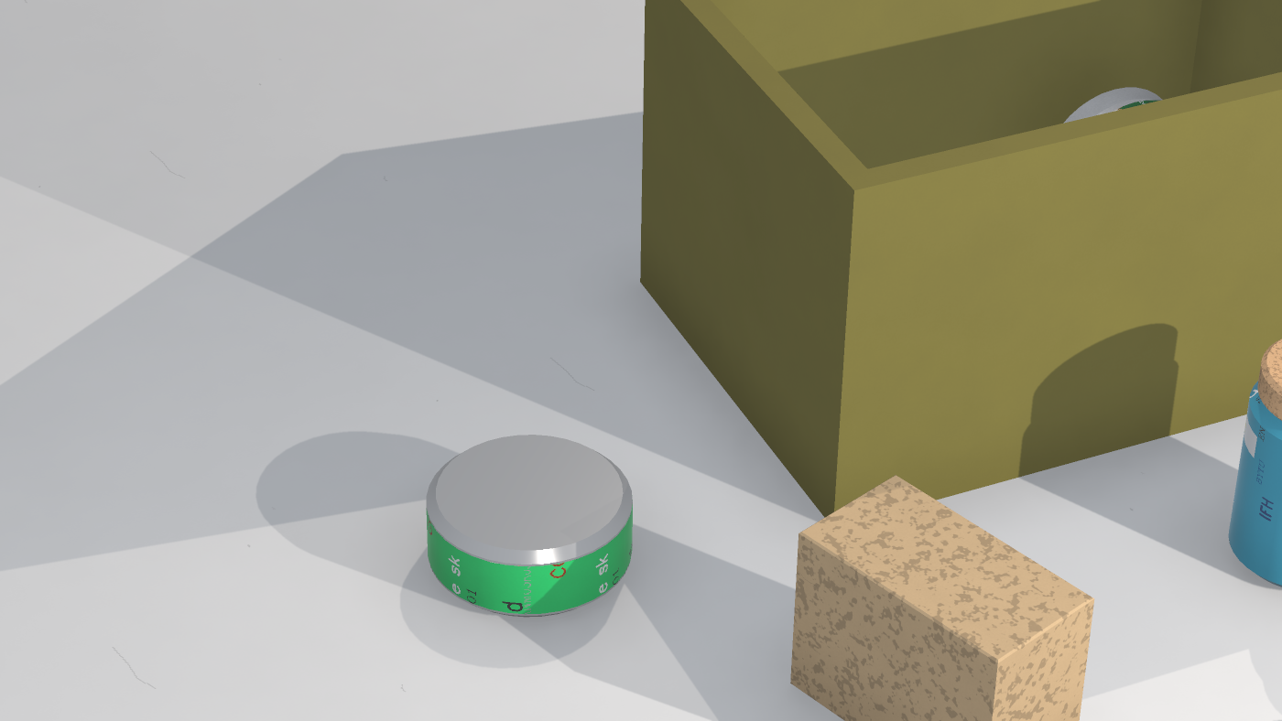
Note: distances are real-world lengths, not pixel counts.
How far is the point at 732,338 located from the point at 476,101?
0.923 ft

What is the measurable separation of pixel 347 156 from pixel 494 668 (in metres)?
0.390

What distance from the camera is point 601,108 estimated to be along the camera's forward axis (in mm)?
1636

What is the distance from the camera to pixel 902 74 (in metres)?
1.491

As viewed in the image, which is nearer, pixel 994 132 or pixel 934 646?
pixel 934 646

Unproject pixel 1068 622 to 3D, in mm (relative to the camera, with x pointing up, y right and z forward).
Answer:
(-98, 159, 1201)

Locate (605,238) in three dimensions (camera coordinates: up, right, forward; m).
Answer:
(0.058, -0.017, 1.540)

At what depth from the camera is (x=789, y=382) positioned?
1370 mm

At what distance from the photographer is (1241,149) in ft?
4.395

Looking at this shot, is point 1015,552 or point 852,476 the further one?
point 852,476

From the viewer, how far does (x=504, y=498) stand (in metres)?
1.320

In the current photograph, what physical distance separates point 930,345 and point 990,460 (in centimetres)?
7.8

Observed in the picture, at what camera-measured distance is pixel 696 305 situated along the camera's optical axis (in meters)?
1.450

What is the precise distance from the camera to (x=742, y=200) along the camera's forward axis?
4.501ft

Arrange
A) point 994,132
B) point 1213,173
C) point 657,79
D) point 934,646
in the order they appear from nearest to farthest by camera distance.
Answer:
point 934,646 → point 1213,173 → point 657,79 → point 994,132

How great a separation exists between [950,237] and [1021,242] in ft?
0.117

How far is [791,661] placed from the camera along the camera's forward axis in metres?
1.275
